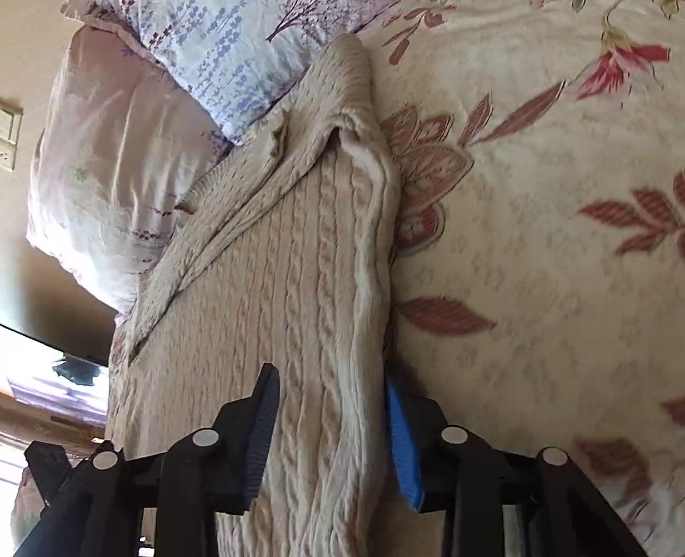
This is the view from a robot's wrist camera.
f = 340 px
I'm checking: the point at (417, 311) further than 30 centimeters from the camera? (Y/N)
N
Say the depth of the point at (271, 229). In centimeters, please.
23.5 centimeters
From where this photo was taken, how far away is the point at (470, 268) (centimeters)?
11.6 centimeters
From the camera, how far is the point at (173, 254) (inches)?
15.3 inches
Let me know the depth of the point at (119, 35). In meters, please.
0.305 meters
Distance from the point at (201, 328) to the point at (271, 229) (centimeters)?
10.9 centimeters
